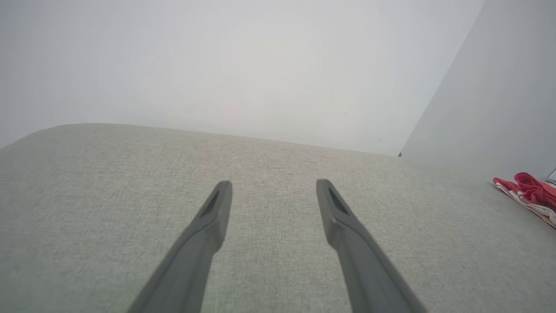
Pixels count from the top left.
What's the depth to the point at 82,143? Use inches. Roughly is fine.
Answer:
About 11 in from the camera.
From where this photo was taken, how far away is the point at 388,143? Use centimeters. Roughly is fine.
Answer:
Maybe 69 cm.
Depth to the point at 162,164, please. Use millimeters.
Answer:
Estimated at 266 mm.
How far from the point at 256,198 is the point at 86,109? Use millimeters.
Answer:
Close to 543 mm.
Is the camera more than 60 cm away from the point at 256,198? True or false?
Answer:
false
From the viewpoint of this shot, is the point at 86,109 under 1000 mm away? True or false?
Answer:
true
